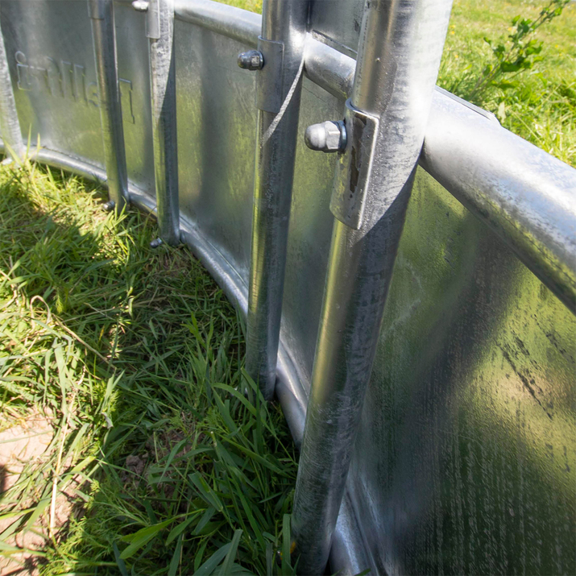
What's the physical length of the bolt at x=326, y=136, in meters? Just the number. 0.036
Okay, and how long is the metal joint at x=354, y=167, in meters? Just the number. 0.097
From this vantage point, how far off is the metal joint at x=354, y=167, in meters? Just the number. 0.735
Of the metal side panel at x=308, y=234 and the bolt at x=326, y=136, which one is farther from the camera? metal side panel
